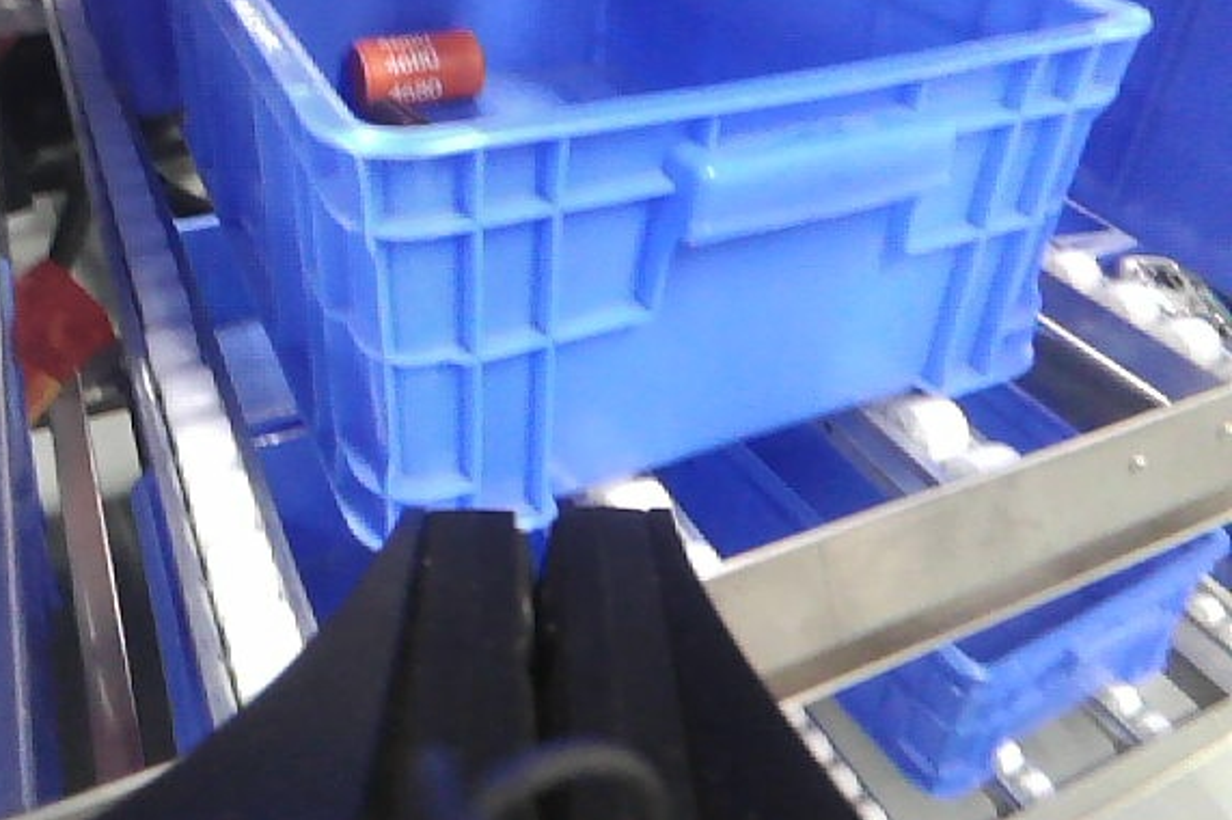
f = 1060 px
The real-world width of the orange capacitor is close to 44 mm.
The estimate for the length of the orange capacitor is 86 mm.
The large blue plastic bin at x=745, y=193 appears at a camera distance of 342 mm.
